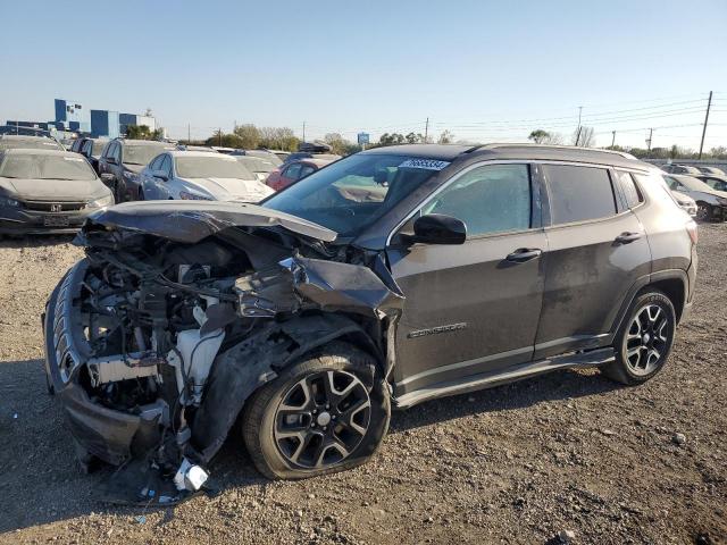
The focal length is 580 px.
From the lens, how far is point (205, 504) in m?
3.05

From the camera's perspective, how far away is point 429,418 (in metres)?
4.17

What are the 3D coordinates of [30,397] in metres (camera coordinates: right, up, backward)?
(-2.34, -0.88, -4.06)

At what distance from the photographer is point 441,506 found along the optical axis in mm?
3174

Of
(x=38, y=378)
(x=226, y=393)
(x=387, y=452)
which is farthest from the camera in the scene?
(x=38, y=378)

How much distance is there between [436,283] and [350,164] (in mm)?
1522

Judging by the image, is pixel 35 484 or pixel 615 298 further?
pixel 615 298

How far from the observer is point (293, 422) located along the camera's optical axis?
3238 mm

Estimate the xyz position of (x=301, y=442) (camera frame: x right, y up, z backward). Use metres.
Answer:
(-0.35, -0.95, -3.25)

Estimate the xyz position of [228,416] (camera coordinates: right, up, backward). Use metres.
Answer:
(-0.70, -0.74, -3.00)

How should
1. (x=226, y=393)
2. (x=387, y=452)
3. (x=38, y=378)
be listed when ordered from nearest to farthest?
1. (x=226, y=393)
2. (x=387, y=452)
3. (x=38, y=378)

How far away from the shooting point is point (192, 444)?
3.10 m

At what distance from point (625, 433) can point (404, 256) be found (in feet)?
7.02

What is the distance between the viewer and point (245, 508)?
3.04 m

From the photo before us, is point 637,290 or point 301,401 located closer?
point 301,401

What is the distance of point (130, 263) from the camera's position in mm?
3662

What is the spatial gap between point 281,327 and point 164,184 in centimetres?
848

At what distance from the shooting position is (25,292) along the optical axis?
662 cm

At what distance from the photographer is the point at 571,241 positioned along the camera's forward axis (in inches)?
164

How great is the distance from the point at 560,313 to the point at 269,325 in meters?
2.17

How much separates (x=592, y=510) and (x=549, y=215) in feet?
6.44

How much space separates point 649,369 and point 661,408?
18.3 inches
